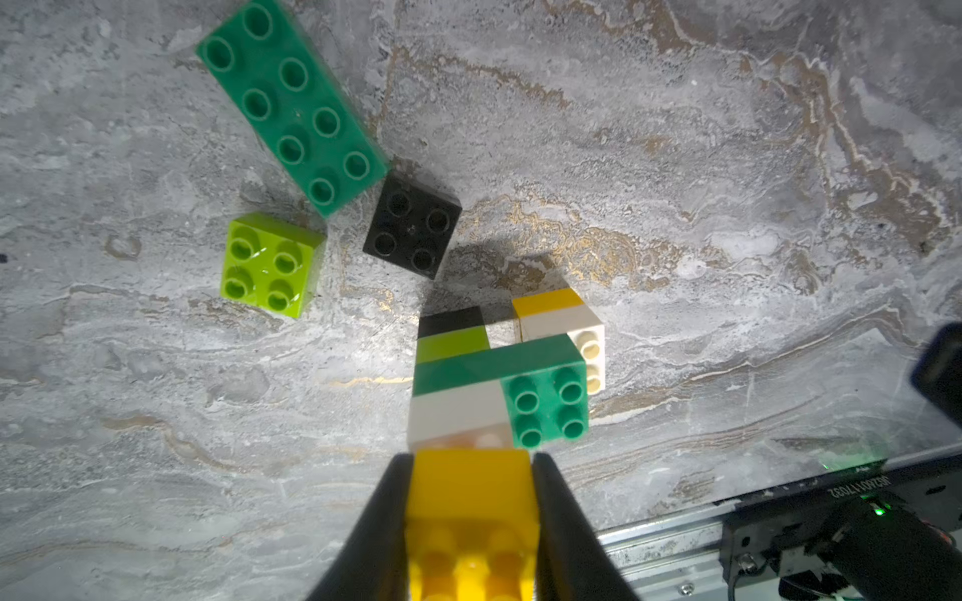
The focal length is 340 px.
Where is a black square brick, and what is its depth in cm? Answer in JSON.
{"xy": [412, 225], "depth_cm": 13.7}
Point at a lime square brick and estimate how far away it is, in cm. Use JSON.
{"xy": [271, 265], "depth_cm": 13.5}
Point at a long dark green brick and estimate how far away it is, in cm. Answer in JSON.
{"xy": [291, 104], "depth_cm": 11.8}
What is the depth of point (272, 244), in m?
0.135
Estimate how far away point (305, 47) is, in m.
0.114
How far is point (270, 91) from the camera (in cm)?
11.6
